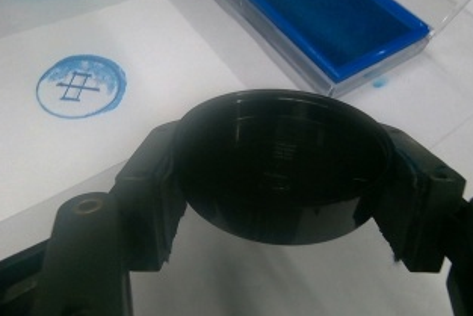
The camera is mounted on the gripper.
which way should the white paper at (11,154) move sideways to be horizontally centered in the image? choose one please.
A: left
B: right
B: right
Where the stamp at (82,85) is the reference, is the white paper at (11,154) right or left of it in the photo?
A: right
B: left
B: left
Within the camera frame, is the white paper at (11,154) situated up or down from the stamp?
A: down
B: up
A: down
Would a 1.8 centimetres gap between the fingers be too small for the stamp?
A: Yes
B: No
A: Yes
